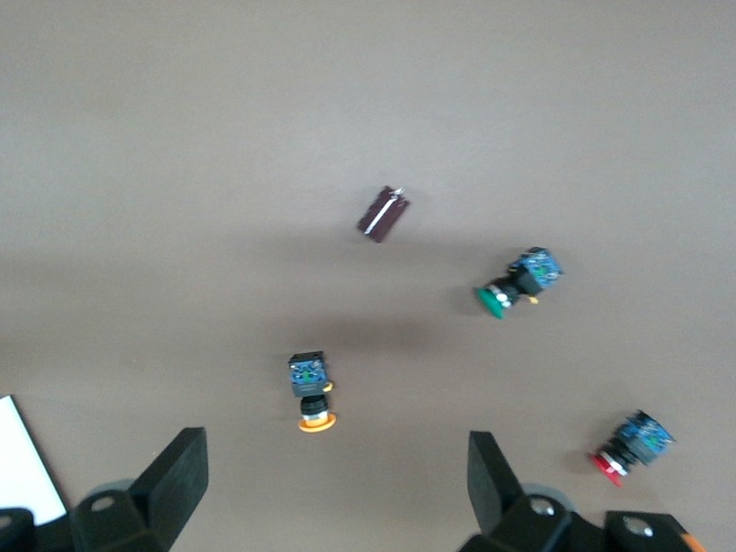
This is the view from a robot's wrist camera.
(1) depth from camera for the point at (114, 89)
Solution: 43.9 centimetres
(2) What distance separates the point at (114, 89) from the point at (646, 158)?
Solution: 53.1 centimetres
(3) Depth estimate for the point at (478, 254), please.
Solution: 45.6 centimetres
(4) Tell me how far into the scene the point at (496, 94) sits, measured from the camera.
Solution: 42.7 centimetres
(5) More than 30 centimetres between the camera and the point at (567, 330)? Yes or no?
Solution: Yes
